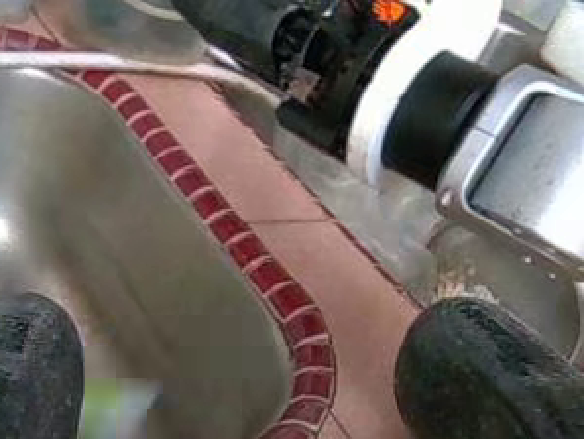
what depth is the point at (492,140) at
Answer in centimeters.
27.4 cm.
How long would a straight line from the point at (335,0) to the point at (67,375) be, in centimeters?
23.3 cm.
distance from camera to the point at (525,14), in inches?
32.2 in.
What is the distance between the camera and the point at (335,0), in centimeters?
30.2 cm.
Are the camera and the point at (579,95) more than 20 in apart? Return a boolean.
False
